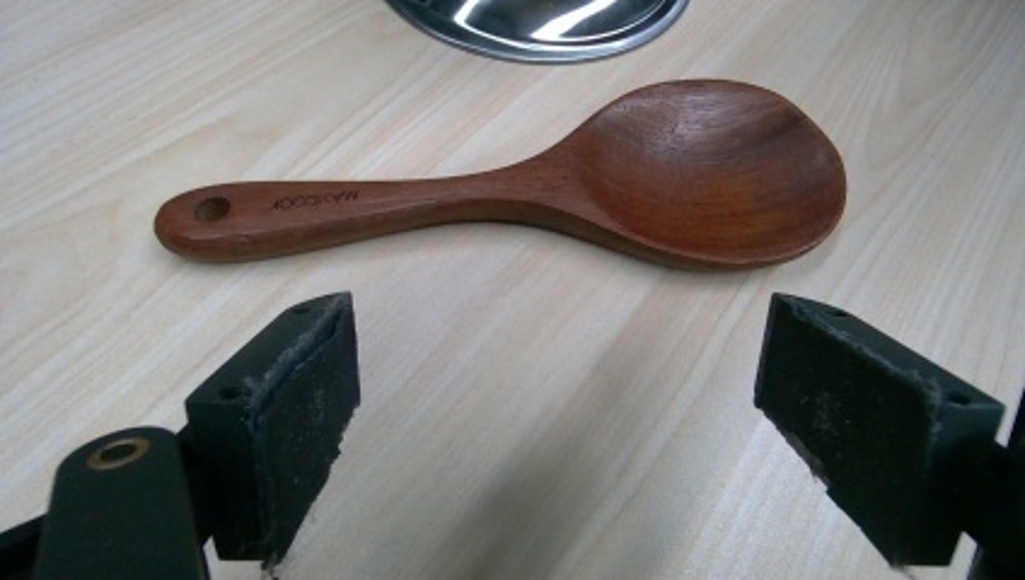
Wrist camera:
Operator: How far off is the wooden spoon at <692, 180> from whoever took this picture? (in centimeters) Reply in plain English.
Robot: From where the picture was taken, the wooden spoon at <692, 180> is about 17.7 cm away.
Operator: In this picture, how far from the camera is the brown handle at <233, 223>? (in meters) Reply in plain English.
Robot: Relative to the camera, the brown handle at <233, 223> sits at a depth of 0.149 m.
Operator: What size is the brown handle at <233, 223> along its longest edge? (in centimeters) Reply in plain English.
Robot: The real-world length of the brown handle at <233, 223> comes to approximately 10.4 cm.
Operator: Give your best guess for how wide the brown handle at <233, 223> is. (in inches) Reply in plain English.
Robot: The brown handle at <233, 223> measures 0.7 in across.
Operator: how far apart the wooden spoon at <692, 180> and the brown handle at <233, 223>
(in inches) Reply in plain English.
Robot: The 3D distance between the wooden spoon at <692, 180> and the brown handle at <233, 223> comes to 5.7 in.
